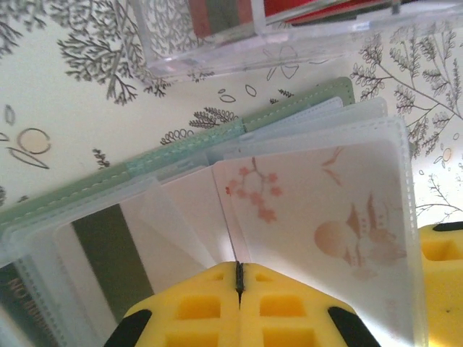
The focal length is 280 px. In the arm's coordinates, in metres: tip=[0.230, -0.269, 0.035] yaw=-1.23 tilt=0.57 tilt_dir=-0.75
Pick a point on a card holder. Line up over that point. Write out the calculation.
Card holder: at (181, 156)
Spot straight below the gripper: (219, 258)
Offset right in the picture ≈ -0.010 m
Offset up in the picture ≈ 0.040 m
Picture right, in the arm's axes = (cos(yaw), sin(yaw)) = (cos(-1.23), sin(-1.23)) = (0.334, -0.942)
Picture up, in the arm's axes = (-sin(yaw), cos(yaw)) = (0.942, 0.334)
Move = offset right · picture right + offset up · picture up = -0.010 · (0.334, -0.942) + 0.040 · (0.942, 0.334) = (0.034, 0.023) m
Target = tip + move = (0.230, -0.269) + (0.034, 0.023) = (0.264, -0.246) m
Length of the move = √(0.034² + 0.023²) = 0.041 m
Lined up to begin with (within 0.02 m)? 0.041 ≥ 0.02, so no
